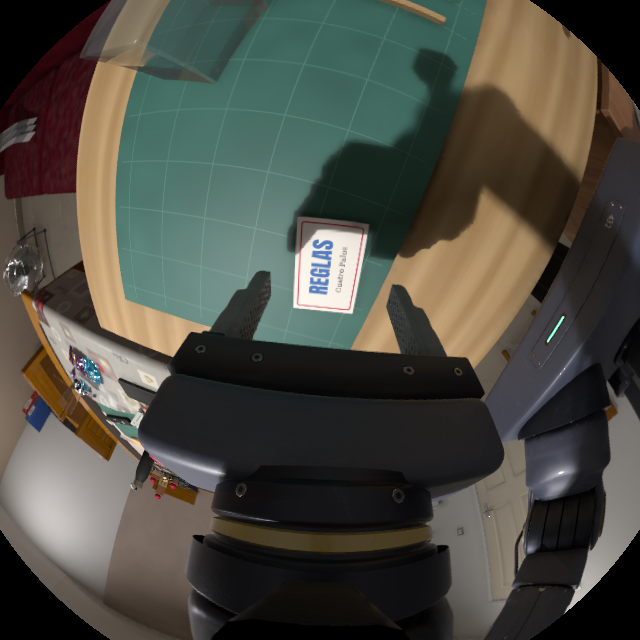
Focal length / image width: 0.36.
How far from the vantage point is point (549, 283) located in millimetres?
351

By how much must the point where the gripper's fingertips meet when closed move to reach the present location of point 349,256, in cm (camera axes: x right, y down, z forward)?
(1.8, -3.2, 2.7)

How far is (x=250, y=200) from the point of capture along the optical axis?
0.167 m

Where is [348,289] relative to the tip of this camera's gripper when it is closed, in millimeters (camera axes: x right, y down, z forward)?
(19, -6, 46)

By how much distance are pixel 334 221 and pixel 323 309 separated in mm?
85

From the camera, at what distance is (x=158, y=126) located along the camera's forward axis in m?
0.117

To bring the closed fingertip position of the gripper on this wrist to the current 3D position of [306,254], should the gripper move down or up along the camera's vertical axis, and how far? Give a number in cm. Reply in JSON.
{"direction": "up", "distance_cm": 3.4}

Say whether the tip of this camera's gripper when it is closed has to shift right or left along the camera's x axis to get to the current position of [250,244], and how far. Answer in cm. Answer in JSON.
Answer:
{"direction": "left", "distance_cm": 6.9}

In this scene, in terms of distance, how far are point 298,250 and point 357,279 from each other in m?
0.058

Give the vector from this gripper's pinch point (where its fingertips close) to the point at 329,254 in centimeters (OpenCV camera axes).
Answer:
(0.1, -3.3, 2.7)

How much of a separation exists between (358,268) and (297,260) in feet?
0.175

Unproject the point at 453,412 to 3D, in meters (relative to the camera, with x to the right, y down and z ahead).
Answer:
(0.040, 0.028, 0.058)

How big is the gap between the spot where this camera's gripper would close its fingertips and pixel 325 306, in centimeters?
5.9

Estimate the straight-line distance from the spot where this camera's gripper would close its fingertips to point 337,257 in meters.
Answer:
0.043

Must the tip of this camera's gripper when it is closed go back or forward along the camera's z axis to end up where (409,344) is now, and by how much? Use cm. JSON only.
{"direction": "back", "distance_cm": 4.6}

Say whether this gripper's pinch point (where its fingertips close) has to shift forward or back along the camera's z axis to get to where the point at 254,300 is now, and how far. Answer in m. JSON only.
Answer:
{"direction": "back", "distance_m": 0.038}

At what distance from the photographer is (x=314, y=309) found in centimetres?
22.3

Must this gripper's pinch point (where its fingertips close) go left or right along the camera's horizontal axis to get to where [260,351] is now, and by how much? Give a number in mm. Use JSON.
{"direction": "left", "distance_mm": 27}

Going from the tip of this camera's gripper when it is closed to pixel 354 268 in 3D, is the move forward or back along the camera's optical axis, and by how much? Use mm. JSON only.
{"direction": "forward", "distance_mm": 34}

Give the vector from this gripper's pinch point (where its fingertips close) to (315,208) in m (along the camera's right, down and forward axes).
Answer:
(-0.011, -0.067, 0.008)
